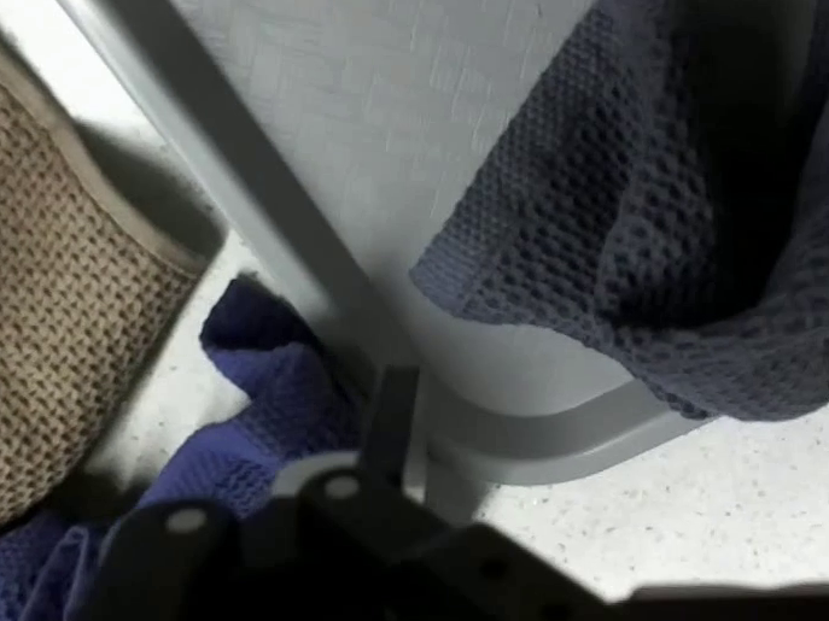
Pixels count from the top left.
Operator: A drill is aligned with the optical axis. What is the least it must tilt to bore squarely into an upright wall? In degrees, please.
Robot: 61
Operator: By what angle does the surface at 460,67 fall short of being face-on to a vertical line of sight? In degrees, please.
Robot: 0
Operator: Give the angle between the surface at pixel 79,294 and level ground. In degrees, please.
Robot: 10
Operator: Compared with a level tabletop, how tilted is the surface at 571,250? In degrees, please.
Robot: 33
